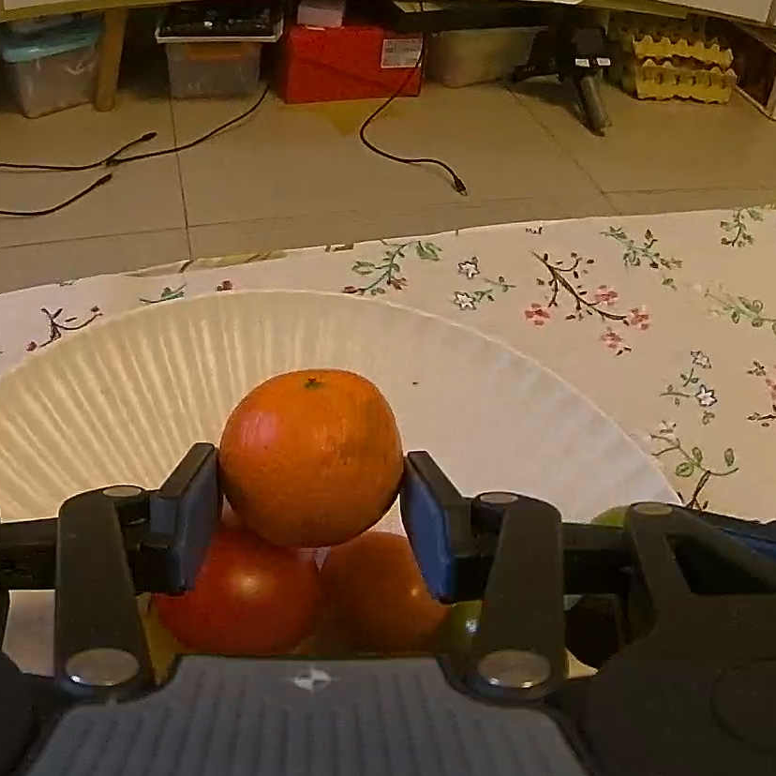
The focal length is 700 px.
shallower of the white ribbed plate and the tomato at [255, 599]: tomato
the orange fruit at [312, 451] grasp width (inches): 1.5
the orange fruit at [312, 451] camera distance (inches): 5.3
